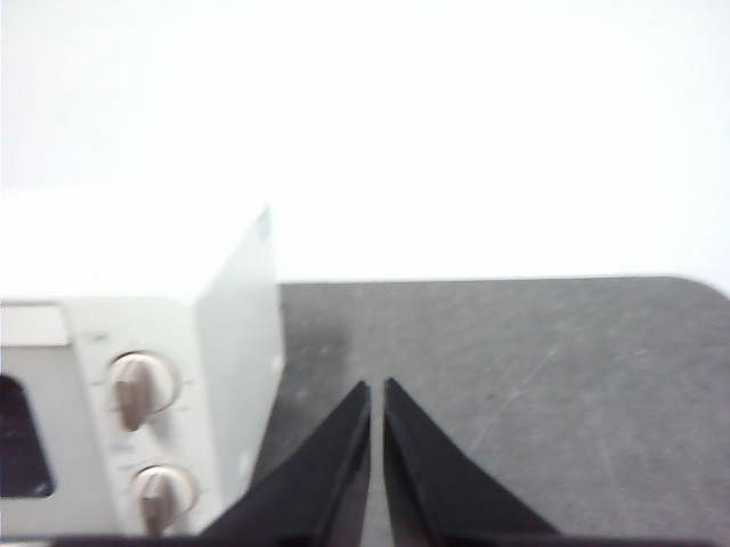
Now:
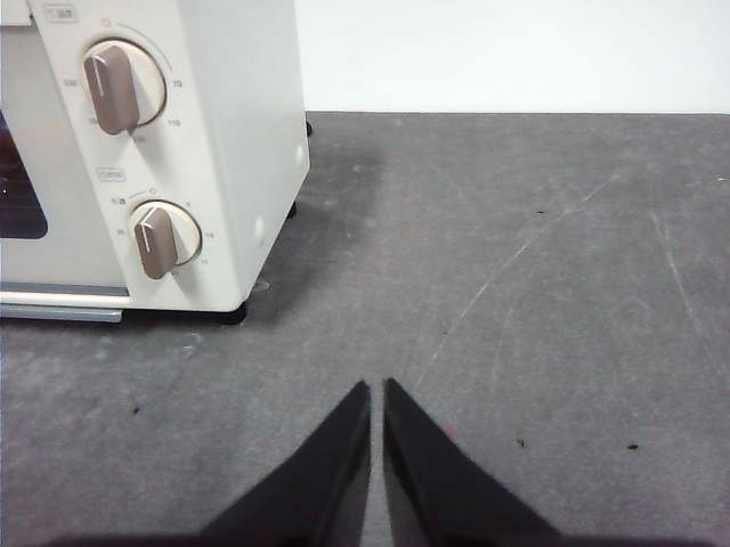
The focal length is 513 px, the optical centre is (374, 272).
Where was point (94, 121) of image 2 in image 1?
[112, 411]
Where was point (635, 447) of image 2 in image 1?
out of view
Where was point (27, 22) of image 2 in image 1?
[64, 343]
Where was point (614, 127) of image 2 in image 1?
[547, 294]
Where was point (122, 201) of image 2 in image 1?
[128, 468]
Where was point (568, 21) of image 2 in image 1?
[499, 208]
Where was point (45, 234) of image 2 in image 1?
[53, 492]
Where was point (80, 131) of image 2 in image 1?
[99, 418]
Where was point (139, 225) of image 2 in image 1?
[146, 496]
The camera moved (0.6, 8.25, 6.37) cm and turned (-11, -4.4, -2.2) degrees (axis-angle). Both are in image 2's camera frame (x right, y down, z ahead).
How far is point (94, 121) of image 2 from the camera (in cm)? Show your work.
Match in image 1: (112, 411)
Lens distortion: small
Without the rotation = (112, 411) rotated by (11, 4.4, 2.2) degrees = (164, 298)
Parallax in y = 298 - 121 = 177 px
Pixels from centre = 298 - 272 = 26 px
Depth = (focal length · move down - pixels from centre · move ahead) / parallax = (513 · 8.25 - 26 · 6.37) / 177 = (4232.25 - 165.62) / 177 = 4066.63 / 177 = 23.0 cm
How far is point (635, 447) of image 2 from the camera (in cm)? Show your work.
Match in image 1: out of view, so can't triangulate
Depth ≈ 24.6 cm
